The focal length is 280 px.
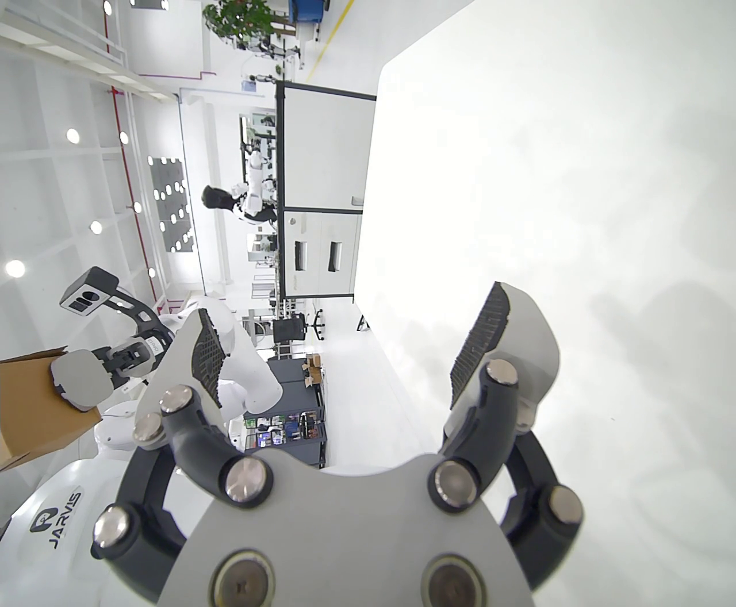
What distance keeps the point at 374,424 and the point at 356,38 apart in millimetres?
3937

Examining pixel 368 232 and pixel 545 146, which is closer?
pixel 545 146

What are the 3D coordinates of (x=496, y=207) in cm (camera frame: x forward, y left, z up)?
(30.0, -16.0, 10.0)

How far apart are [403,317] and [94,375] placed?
446 mm

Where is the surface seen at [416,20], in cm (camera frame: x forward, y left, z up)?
(166.6, -41.9, 180.3)

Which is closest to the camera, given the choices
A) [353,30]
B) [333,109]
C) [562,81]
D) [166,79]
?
[562,81]

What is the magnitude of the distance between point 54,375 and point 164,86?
290.51 inches

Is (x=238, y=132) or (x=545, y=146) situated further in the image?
(x=238, y=132)

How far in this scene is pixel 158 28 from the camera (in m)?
4.68

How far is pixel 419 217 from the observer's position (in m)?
0.46

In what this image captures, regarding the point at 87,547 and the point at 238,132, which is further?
the point at 238,132

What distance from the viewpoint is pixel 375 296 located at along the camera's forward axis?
66.5cm

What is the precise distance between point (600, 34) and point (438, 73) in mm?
259

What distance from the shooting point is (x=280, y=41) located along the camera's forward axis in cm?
464.9

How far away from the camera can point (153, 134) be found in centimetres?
548.6

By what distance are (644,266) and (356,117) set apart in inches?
34.93

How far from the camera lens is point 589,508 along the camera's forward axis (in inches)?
7.96

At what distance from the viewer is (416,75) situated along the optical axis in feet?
1.48

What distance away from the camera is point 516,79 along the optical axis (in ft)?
0.85

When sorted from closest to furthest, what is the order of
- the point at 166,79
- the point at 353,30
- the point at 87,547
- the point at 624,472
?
the point at 624,472, the point at 87,547, the point at 353,30, the point at 166,79

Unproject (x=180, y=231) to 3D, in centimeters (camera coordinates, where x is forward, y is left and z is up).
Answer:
(610.6, 384.4, 144.6)

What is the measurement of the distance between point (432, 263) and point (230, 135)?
6.90 meters

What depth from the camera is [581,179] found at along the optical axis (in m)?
0.21
